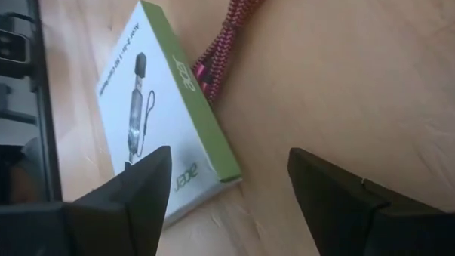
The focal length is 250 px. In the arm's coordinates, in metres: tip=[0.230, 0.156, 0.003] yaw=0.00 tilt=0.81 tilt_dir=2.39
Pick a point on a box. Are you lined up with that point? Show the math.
Box: at (156, 113)
Where the gripper would land if lowered vertically: (241, 161)
Error right in the image ≈ -0.043 m
Error up in the image ≈ 0.024 m
Image right, in the arm's axes = (cos(yaw), sin(yaw)) = (cos(0.00), sin(0.00)) = (1.000, 0.000)
Image up, in the arm's axes = (-sin(yaw), cos(yaw)) = (0.000, 1.000)
Move = error right × image right + error up × image up = -0.043 × (1.000, 0.000) + 0.024 × (0.000, 1.000) = (-0.043, 0.024) m
Goal = tip + move = (0.230, 0.156) + (-0.043, 0.024) = (0.187, 0.180) m
Distance to move = √((-0.043)² + 0.024²) = 0.049 m
Lined up (within 0.02 m)? 0.049 ≥ 0.02, so no
